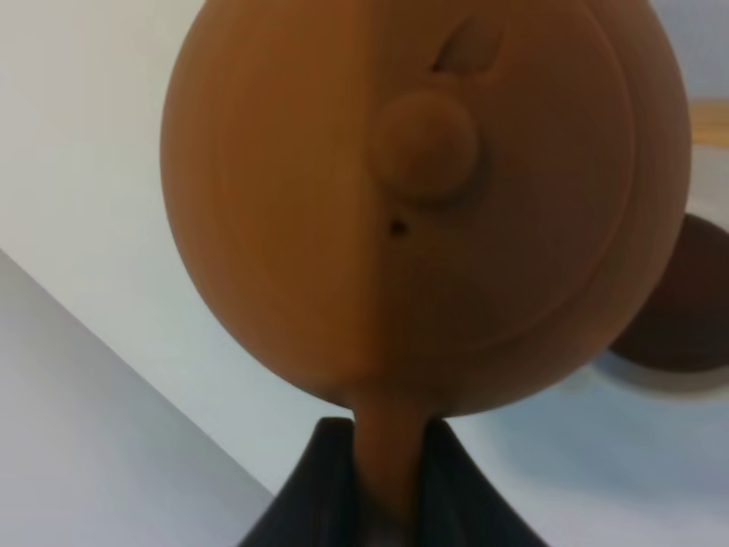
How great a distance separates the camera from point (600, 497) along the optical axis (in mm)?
258

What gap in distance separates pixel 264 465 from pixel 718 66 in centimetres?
29.3

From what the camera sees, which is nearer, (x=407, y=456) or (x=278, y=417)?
(x=407, y=456)

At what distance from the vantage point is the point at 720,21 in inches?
6.21

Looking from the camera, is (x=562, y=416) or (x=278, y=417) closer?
(x=562, y=416)

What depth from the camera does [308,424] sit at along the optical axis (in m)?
0.333

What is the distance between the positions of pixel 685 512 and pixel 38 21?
1.007 ft

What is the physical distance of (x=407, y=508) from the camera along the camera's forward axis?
0.096 meters

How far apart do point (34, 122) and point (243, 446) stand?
0.192 metres

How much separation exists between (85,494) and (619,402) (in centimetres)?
28.9

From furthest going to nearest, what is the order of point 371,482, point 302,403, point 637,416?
point 302,403, point 637,416, point 371,482

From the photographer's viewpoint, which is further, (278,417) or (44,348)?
(44,348)

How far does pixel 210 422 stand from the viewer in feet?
1.254

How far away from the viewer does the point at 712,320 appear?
0.601ft

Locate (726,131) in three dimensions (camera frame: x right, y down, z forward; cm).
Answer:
(8.6, -3.3, 16.6)

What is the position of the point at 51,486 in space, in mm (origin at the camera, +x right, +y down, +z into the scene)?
(-167, 115, 375)

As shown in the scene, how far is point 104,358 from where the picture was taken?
419mm

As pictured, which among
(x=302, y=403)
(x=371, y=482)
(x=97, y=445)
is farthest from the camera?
(x=97, y=445)

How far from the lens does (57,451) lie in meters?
0.384

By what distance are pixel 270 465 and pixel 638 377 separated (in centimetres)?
21.9

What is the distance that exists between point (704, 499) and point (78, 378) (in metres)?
0.330

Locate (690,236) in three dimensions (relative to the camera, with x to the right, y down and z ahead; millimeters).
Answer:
(83, -9, 178)

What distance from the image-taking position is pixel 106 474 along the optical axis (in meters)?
0.389
